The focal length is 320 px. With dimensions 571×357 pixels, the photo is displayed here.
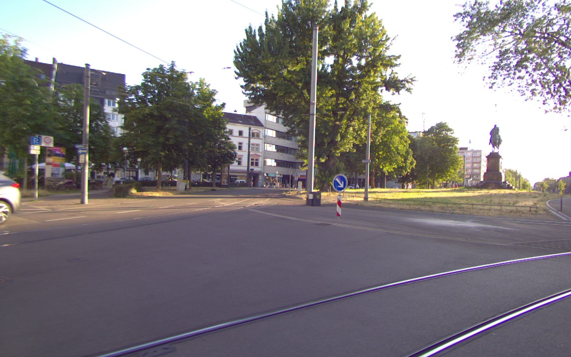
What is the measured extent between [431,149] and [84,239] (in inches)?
3062

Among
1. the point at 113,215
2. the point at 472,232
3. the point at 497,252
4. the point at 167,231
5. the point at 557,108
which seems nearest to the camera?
the point at 497,252

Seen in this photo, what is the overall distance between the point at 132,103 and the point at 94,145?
7573 mm

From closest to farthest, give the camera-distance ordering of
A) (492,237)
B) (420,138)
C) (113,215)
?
(492,237) → (113,215) → (420,138)

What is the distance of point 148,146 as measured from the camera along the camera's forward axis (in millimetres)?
25607

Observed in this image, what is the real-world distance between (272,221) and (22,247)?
6880mm

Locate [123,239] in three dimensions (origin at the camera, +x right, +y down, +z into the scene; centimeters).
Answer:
(-365, 133, 718)

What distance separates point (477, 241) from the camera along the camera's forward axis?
862cm

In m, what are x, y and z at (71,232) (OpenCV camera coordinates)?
(-5.49, 1.33, 8.20)

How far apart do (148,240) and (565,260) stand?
9.25 metres

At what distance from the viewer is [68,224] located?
31.1 feet

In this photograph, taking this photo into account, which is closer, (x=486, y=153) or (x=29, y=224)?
(x=29, y=224)

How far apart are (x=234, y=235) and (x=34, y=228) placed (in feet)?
18.0

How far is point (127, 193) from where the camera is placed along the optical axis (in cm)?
2541

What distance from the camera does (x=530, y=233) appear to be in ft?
33.9

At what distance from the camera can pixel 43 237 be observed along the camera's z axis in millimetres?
7495

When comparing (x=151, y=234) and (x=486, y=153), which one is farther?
(x=486, y=153)

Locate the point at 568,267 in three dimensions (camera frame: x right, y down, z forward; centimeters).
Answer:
(575, 173, 636)

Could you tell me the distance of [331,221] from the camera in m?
11.6

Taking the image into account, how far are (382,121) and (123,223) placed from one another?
42980 millimetres

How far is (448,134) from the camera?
7495cm

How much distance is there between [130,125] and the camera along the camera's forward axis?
2955 centimetres

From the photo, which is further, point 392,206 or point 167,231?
point 392,206
